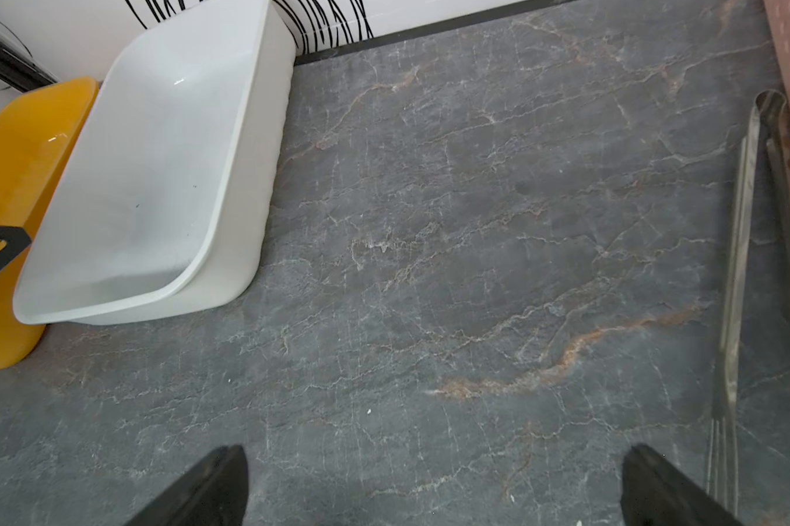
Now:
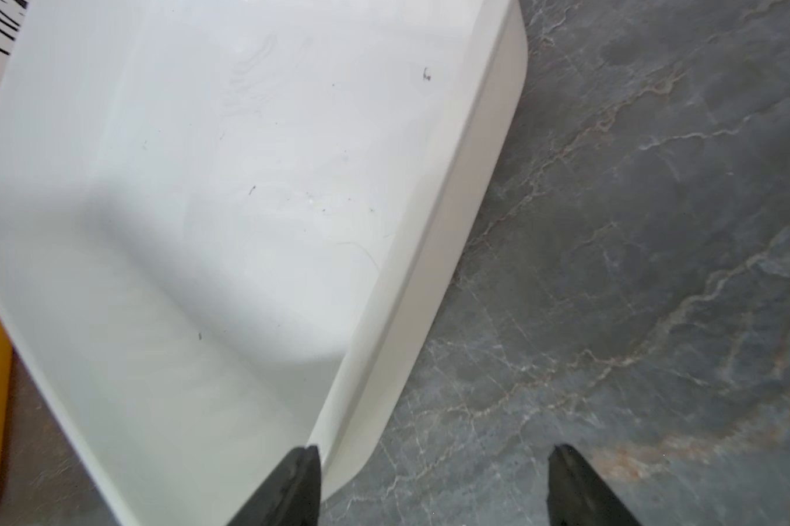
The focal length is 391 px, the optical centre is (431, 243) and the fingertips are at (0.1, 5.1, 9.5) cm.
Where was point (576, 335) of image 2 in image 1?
[458, 320]
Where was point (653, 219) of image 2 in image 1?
[511, 273]
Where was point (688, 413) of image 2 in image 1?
[497, 370]
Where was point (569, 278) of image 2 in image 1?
[465, 291]
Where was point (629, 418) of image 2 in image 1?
[470, 367]
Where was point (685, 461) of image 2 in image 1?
[488, 393]
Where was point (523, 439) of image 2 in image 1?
[415, 368]
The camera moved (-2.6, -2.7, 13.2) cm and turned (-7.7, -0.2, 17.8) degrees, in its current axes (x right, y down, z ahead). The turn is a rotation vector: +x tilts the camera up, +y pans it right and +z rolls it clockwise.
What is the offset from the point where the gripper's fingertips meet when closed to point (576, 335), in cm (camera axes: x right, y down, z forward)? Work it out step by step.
Same point in image 1: (458, 320)
Lens distortion: small
Without the rotation = (458, 320) rotated by (7.7, 0.2, -17.8) degrees = (473, 255)
Shift in x = 473 - 576 = -103 px
Pixels from centre = 473 - 431 = 42 px
Depth = (focal length * move right - pixels from centre * move ahead) / shift = (391 * (-2.6) - 42 * 13.2) / (-103) = (-1016.6 - 554.4) / (-103) = -1571 / (-103) = 15.3 cm
Right of the camera ~ 5.6 cm
Down from the camera ~ 3.3 cm
From the fingertips = (right, down, depth) - fingertips = (5.6, 3.3, 15.3) - (0.1, 5.1, 9.5) = (5.5, -1.8, 5.8) cm
Between the fingers? no
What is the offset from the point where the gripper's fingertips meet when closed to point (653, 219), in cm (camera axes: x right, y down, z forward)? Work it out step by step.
Same point in image 1: (511, 273)
Lens distortion: small
Without the rotation = (511, 273) rotated by (7.7, 0.2, -17.8) degrees = (510, 195)
Shift in x = 510 - 653 = -143 px
Pixels from centre = 510 - 431 = 79 px
Depth = (focal length * move right - pixels from centre * move ahead) / shift = (391 * (-2.6) - 79 * 13.2) / (-143) = (-1016.6 - 1042.8) / (-143) = -2059.4 / (-143) = 14.4 cm
Right of the camera = (x - centre x) * depth / focal length = (653 - 431) * 14.4 / 391 = 8.2 cm
Down from the camera = (y - centre y) * depth / focal length = (219 - 243) * 14.4 / 391 = -0.9 cm
From the fingertips = (right, down, depth) - fingertips = (8.2, -0.9, 14.4) - (0.1, 5.1, 9.5) = (8.1, -6.0, 4.9) cm
Between the fingers? no
